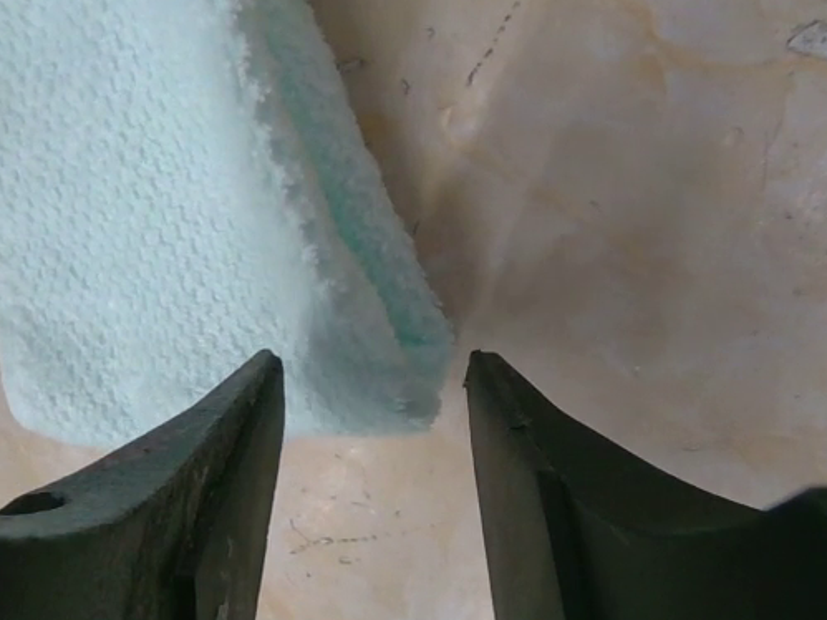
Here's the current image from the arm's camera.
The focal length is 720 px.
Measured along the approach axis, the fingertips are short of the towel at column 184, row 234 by 0.030 m.
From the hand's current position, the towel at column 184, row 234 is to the left.
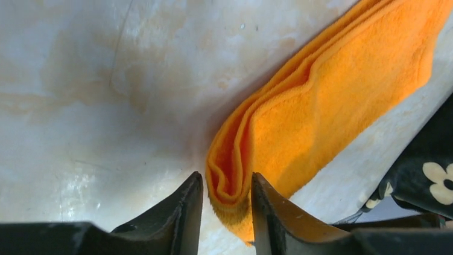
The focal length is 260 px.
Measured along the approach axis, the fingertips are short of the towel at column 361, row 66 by 0.082 m.
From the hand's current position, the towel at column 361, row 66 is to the right.
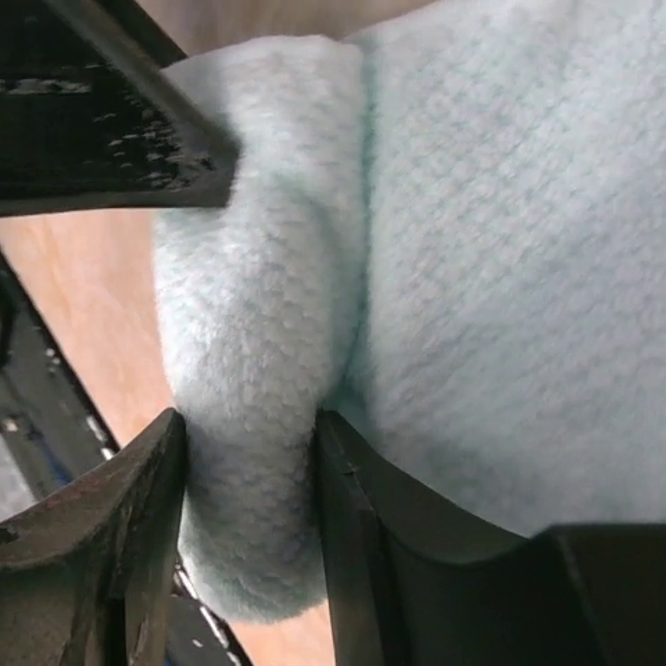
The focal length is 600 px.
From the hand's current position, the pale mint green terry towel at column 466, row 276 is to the right.
